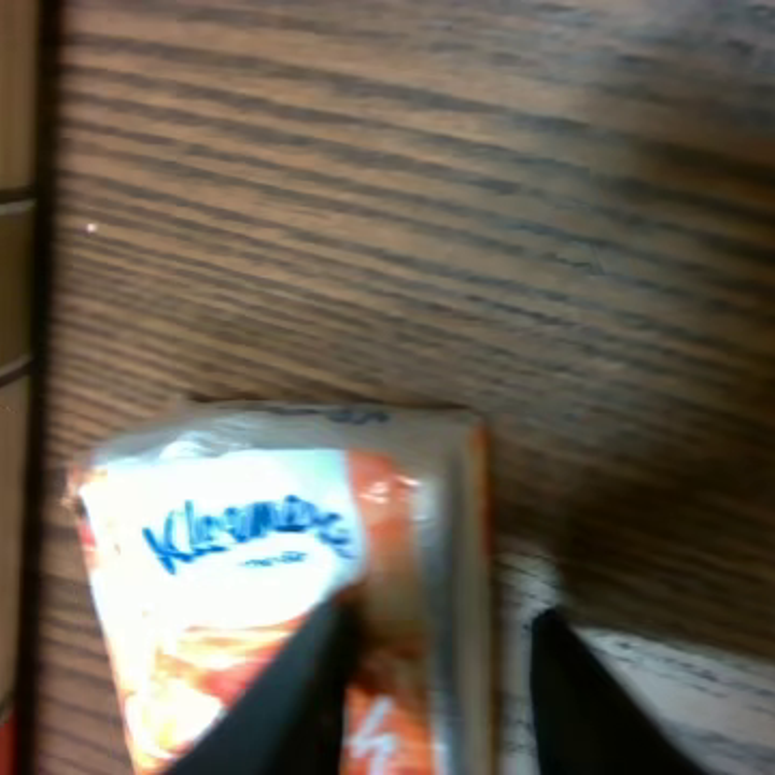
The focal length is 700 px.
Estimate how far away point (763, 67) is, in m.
0.075
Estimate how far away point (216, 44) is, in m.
0.095
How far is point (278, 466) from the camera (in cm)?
8.8
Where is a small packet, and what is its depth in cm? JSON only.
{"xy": [268, 506], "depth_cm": 8.9}
